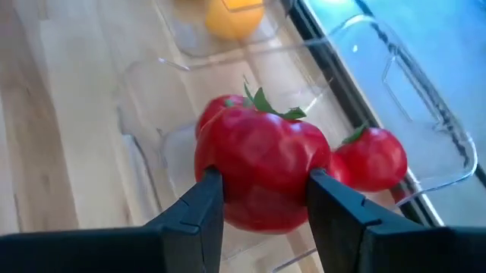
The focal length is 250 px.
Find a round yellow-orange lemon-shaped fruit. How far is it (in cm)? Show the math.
Location: (233, 15)
Edge pixels: (206, 19), (261, 19)
Apparent size = 261 - 206 = 55 px
Physical size: about 6.9 cm
Depth = focal length * physical size / apparent size = 250 * 6.9 / 55 = 31.4 cm
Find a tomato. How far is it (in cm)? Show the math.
Location: (372, 154)
Edge pixels: (361, 131), (385, 188)
Apparent size = sqrt((385 - 361)^2 + (188 - 131)^2) = 62 px
Physical size: about 6.0 cm
Depth = focal length * physical size / apparent size = 250 * 6.0 / 62 = 24.2 cm
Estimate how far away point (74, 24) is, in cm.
29.7
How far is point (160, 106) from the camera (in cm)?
28.0
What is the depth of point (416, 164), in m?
0.302
